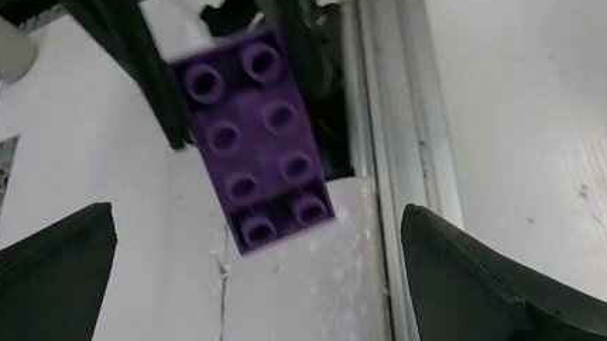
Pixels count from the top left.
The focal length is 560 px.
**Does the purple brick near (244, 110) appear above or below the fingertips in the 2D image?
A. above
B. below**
A

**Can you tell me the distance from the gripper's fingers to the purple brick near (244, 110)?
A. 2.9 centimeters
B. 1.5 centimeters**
A

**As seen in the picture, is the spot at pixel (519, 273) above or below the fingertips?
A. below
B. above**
A

